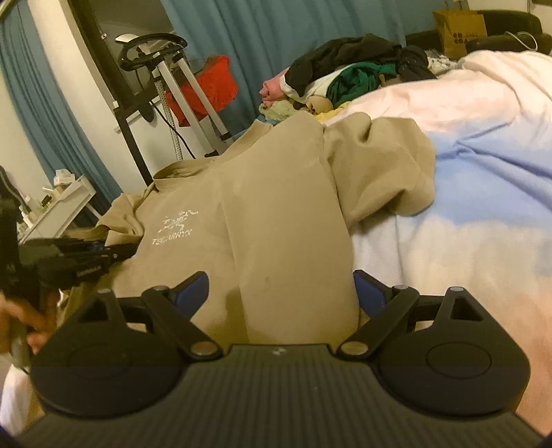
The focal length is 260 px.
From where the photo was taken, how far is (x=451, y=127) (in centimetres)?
21.9

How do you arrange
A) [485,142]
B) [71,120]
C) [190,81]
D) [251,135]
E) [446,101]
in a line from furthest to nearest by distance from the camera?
[71,120] > [190,81] > [251,135] > [446,101] > [485,142]

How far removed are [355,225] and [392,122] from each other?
127 mm

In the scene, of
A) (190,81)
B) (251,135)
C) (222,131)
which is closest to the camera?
(251,135)

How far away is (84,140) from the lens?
1282 mm

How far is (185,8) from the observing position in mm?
899

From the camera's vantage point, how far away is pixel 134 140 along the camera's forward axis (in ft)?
2.81

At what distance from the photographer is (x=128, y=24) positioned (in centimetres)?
105.7

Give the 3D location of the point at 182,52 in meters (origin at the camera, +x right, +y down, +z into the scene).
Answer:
(-0.395, -0.653, 0.826)

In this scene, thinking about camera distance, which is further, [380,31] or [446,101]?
[380,31]

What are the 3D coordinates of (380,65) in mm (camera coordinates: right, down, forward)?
(378, -565, 801)

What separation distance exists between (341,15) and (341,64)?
50.7 centimetres

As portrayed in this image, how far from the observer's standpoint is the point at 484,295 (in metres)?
0.10

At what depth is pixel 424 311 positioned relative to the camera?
79mm

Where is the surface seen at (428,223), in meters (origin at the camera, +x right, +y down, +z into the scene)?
(0.103, 0.006, 0.158)

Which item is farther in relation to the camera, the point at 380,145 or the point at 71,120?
the point at 71,120

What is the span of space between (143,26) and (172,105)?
2.978 ft

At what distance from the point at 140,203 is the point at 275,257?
321mm

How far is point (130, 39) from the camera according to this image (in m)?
0.64

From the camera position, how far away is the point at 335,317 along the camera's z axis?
0.13 m

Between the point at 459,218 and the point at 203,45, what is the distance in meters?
1.34

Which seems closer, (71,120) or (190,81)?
(190,81)

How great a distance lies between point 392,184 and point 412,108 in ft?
0.53
